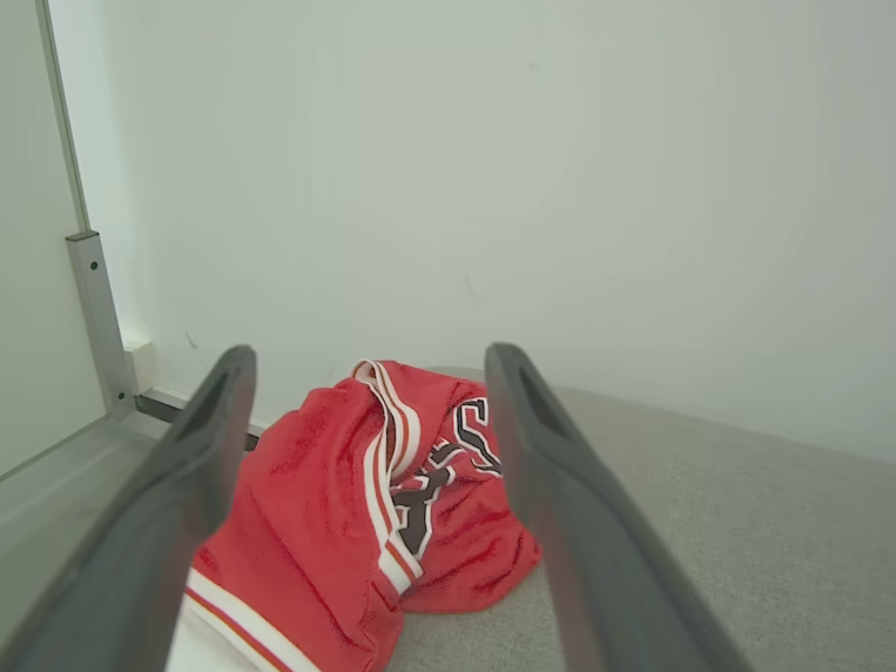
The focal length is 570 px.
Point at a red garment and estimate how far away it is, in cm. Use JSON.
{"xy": [372, 533], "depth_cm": 27.8}
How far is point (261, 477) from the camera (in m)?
0.32
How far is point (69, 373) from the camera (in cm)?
83.2
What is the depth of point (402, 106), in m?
0.63
